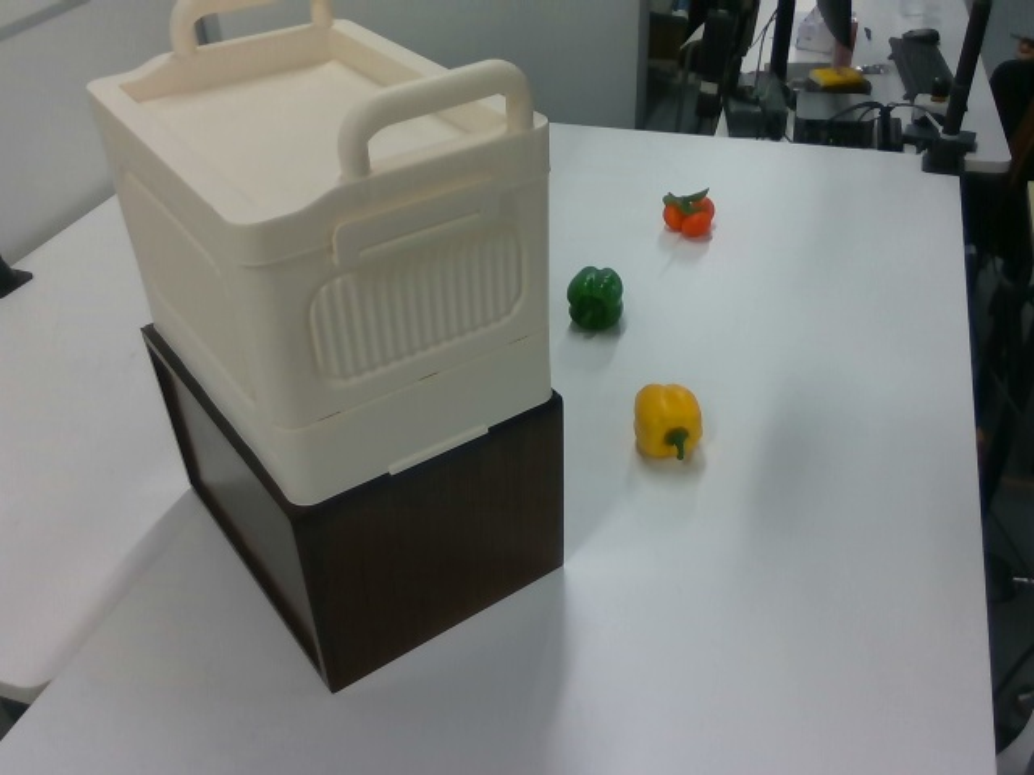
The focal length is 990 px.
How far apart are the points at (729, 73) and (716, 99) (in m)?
0.093
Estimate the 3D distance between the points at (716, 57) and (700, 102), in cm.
4.5
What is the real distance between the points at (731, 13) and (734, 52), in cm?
3.6
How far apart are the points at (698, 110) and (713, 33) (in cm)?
8.1
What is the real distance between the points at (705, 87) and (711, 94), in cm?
0.9
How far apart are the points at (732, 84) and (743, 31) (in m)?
0.101
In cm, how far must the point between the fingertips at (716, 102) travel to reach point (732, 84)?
4.4
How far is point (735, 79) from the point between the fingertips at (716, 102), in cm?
4.6
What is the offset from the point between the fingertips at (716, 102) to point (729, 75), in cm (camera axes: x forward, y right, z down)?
2.3, 1.8, -3.6
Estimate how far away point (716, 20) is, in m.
0.925
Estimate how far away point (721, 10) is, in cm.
94.6
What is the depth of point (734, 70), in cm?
105.1
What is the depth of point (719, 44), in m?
0.932
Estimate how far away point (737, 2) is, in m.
0.939
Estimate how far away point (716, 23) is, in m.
0.926
